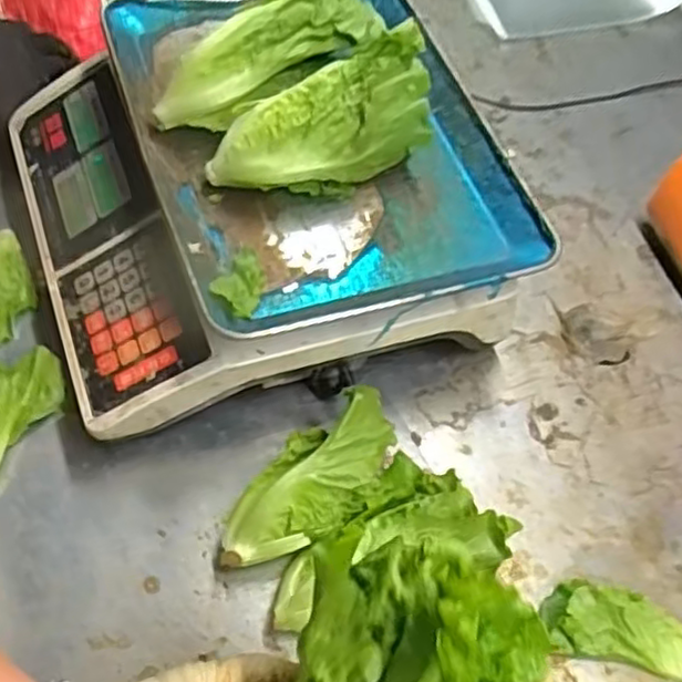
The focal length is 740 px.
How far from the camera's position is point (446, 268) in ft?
1.685

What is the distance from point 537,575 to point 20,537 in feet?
1.154

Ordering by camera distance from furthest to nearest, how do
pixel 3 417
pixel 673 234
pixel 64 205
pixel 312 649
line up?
pixel 673 234, pixel 64 205, pixel 3 417, pixel 312 649

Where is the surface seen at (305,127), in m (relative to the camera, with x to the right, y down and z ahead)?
(-0.026, -0.132, 0.500)

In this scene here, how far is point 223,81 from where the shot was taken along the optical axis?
1.723ft

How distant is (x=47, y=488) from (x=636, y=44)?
0.707 meters

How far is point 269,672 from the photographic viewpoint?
0.324 meters

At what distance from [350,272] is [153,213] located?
0.493ft

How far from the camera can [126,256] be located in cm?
52.5

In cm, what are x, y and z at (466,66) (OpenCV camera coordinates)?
(11.3, -25.5, 79.0)

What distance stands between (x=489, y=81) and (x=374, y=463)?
44.8cm

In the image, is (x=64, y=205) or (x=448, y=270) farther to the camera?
(x=64, y=205)

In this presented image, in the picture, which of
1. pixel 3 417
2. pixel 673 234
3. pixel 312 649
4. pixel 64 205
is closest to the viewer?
pixel 312 649

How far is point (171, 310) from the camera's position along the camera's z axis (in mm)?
494

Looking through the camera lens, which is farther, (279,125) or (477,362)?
(477,362)

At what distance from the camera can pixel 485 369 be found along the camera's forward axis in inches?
23.27

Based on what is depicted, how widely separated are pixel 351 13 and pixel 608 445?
35.5 centimetres

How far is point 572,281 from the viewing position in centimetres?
65.7

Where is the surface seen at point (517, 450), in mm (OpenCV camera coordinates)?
(126, 82, 562)

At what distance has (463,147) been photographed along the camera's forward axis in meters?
0.571

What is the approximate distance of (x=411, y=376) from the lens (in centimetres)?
57.3

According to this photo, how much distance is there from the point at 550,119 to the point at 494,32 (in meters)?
0.123

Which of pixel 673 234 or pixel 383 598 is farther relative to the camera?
pixel 673 234
